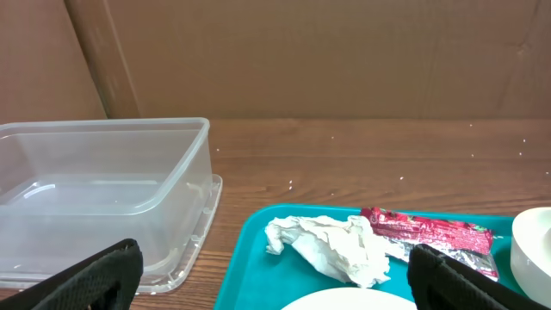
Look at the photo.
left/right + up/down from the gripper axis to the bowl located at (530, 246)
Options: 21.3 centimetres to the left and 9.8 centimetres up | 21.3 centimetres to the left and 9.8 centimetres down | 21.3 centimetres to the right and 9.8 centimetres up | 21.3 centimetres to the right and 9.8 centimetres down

21.3 centimetres to the right and 9.8 centimetres down

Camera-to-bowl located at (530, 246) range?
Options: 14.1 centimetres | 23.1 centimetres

23.1 centimetres

